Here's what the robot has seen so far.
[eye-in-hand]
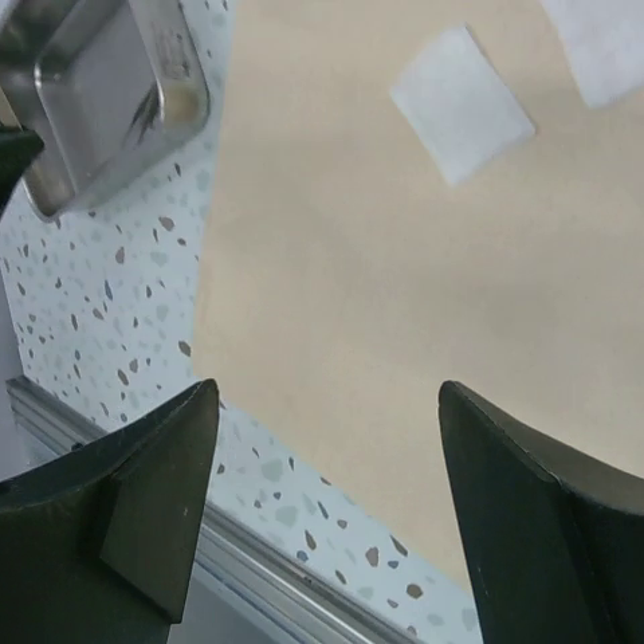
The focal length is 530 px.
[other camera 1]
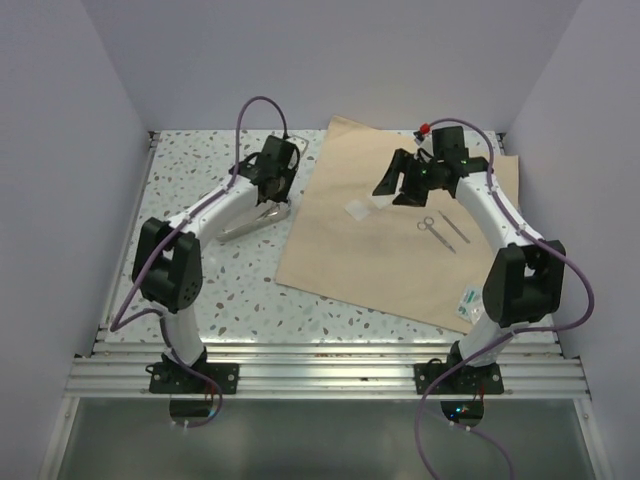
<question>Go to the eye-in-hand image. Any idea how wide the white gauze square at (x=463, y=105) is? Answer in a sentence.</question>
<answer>The white gauze square at (x=463, y=105) measures 4.9 centimetres across.</answer>
